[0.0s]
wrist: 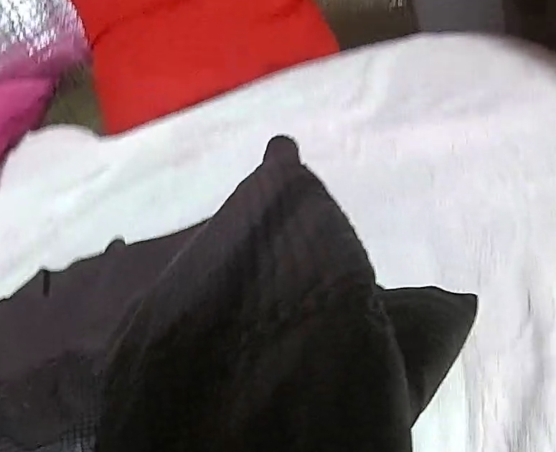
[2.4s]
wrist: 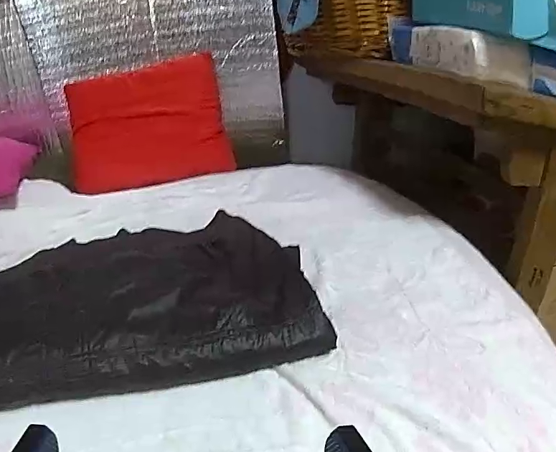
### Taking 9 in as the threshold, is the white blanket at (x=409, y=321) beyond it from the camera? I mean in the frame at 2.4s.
yes

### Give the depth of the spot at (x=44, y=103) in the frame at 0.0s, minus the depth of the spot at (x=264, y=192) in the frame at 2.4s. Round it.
-7 in

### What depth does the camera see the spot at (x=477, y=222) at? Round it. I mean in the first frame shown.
10 in

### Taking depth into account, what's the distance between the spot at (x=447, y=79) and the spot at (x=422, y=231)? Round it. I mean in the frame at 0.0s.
9 in

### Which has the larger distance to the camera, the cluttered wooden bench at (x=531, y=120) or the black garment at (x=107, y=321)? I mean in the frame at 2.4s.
the cluttered wooden bench

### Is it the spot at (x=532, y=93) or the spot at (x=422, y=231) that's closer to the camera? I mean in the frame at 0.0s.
the spot at (x=422, y=231)

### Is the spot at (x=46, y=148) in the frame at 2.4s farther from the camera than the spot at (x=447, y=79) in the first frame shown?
yes

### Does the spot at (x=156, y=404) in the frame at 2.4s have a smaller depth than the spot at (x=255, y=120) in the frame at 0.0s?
yes

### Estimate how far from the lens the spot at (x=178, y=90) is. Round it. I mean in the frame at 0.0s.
23 in

